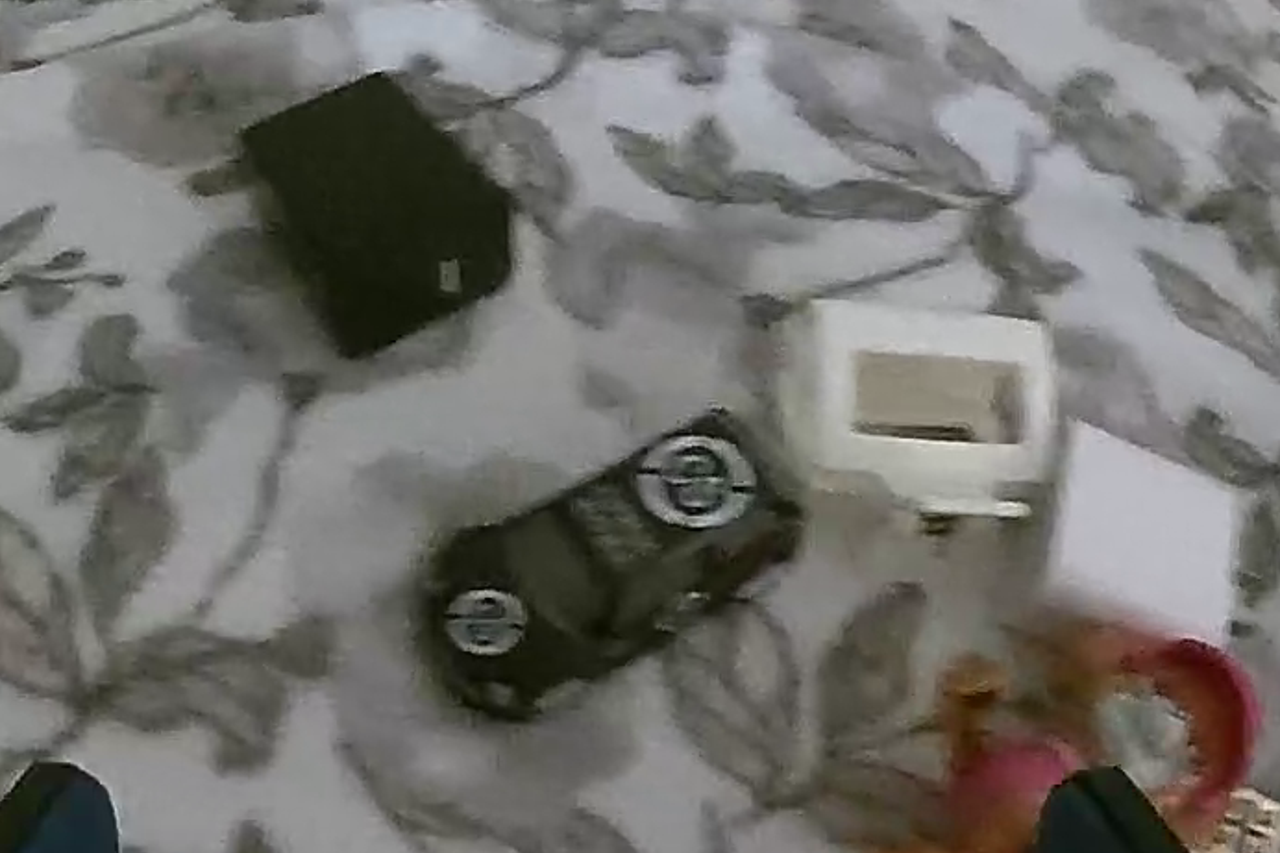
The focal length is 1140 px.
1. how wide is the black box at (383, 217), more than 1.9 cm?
Yep
